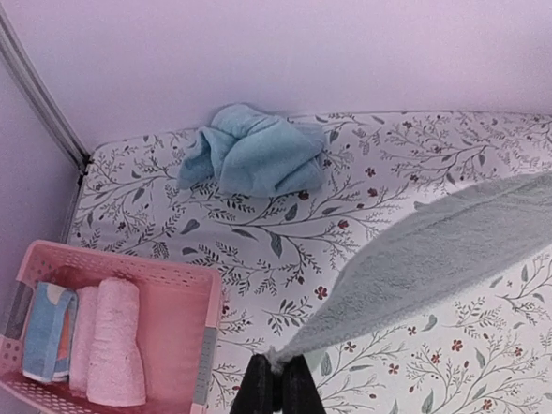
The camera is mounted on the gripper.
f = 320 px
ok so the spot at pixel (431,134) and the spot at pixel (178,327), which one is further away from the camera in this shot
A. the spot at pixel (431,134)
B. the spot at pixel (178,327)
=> A. the spot at pixel (431,134)
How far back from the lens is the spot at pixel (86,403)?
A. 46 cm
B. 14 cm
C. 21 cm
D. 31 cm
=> D. 31 cm
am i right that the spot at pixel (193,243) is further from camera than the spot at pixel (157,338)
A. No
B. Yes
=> B. Yes
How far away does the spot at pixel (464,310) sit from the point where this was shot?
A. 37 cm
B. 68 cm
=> A. 37 cm
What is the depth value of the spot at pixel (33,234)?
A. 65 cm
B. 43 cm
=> B. 43 cm
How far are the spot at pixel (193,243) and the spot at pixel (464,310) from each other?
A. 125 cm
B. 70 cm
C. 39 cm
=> C. 39 cm
